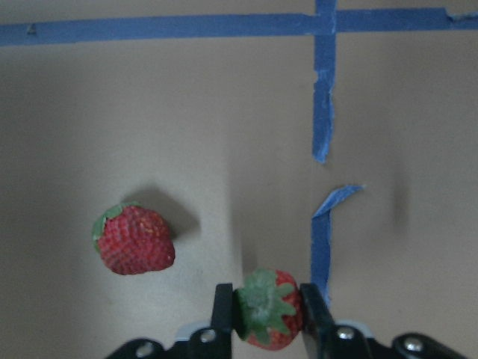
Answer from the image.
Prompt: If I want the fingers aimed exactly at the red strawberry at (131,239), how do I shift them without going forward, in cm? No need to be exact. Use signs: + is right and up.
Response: (-6, +3)

